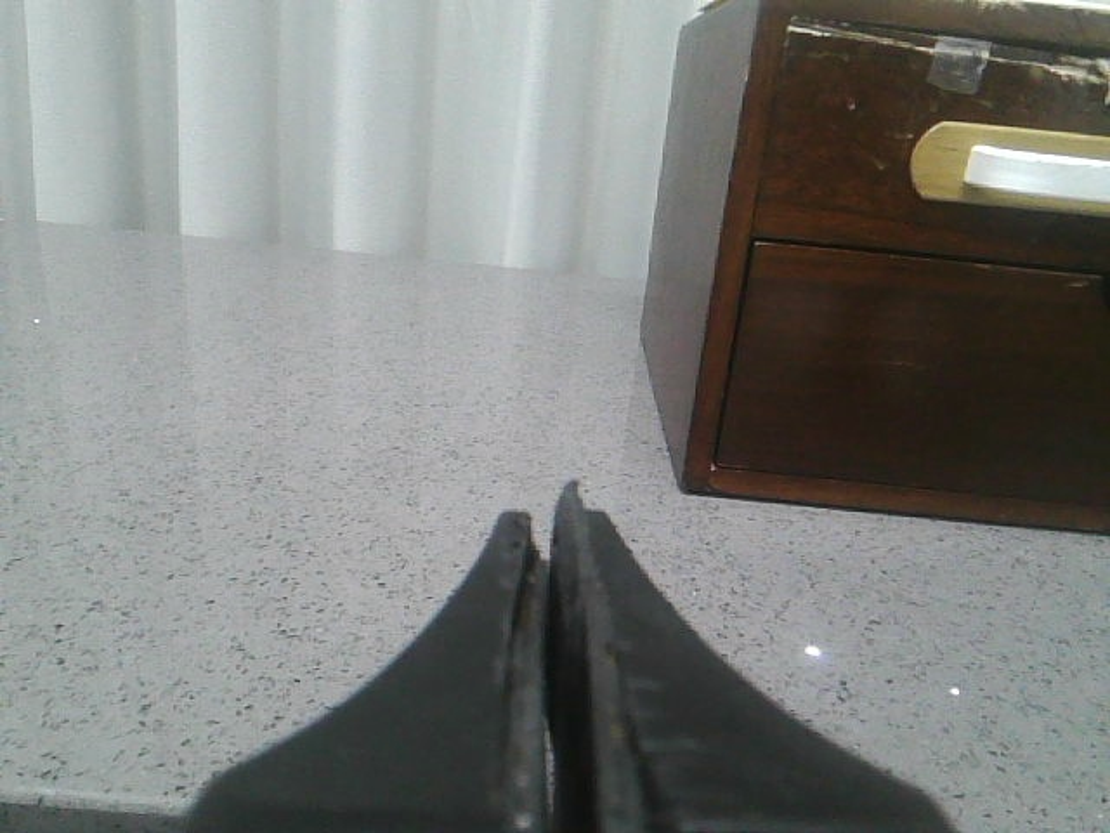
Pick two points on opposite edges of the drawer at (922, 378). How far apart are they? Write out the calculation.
Real size ≈ 10.0 cm
Endpoints: (912, 487), (934, 259)
Size in the image = √((934 − 912)² + (487 − 259)²) = 229 px
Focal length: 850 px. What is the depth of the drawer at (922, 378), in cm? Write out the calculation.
Distance = focal length × real size ÷ size in the image = 850 × 10.0 ÷ 229 = 37.1 cm
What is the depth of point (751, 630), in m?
0.29
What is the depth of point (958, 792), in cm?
22.8
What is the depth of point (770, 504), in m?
0.38
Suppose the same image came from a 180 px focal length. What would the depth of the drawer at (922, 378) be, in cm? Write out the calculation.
Distance = focal length × real size ÷ size in the image = 180 × 10.0 ÷ 229 = 7.9 cm
